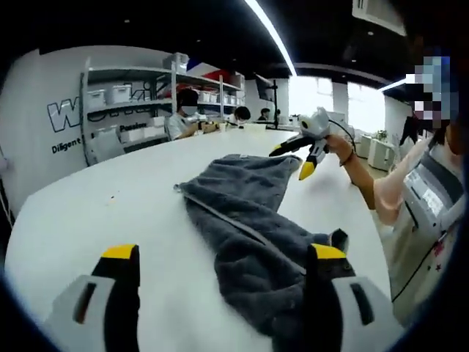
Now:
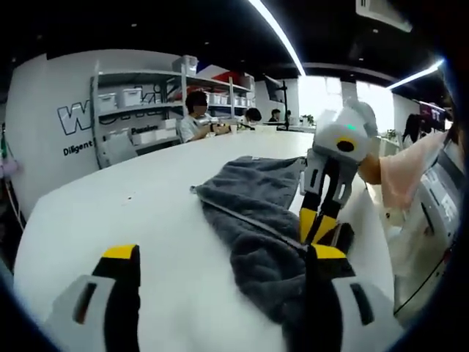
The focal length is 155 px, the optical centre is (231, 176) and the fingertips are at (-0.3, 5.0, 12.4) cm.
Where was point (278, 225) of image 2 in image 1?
[267, 229]
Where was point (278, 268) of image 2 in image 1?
[268, 277]
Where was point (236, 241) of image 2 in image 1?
[223, 245]
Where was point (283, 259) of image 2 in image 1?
[274, 268]
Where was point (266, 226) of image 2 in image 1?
[254, 231]
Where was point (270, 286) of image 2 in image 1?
[260, 297]
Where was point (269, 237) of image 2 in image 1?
[258, 242]
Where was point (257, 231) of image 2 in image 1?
[245, 235]
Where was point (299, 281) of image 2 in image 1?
[291, 293]
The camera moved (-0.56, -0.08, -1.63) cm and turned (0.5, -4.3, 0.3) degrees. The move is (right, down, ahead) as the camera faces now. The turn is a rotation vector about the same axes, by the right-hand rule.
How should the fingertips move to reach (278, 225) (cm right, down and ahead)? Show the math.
Same point in image 1: (267, 229)
Lens distortion: small
With the camera's turn undone = (267, 229) rotated by (-0.5, 4.3, -0.3) degrees = (280, 231)
Parallax in y = 231 − 225 = 6 px, too small to triangulate
Depth ≈ 23.2 cm
Right of the camera ≈ 7.7 cm
Down from the camera ≈ 7.9 cm
Offset = (right, down, depth) − fingertips = (7.7, 7.9, 23.2) − (-0.3, 5.0, 12.4) = (8.0, 2.9, 10.8) cm
Is that point where the fingertips would close? no
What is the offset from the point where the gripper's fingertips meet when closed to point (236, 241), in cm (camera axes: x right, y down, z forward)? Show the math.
Same point in image 1: (223, 245)
Lens distortion: small
With the camera's turn undone = (223, 245) rotated by (-0.5, 4.3, -0.3) degrees = (235, 247)
Parallax in y = 247 − 241 = 6 px, too small to triangulate
Depth ≈ 20.4 cm
Right of the camera ≈ 0.7 cm
Down from the camera ≈ 9.1 cm
Offset = (right, down, depth) − fingertips = (0.7, 9.1, 20.4) − (-0.3, 5.0, 12.4) = (1.0, 4.1, 8.0) cm
Is that point where the fingertips would close? no
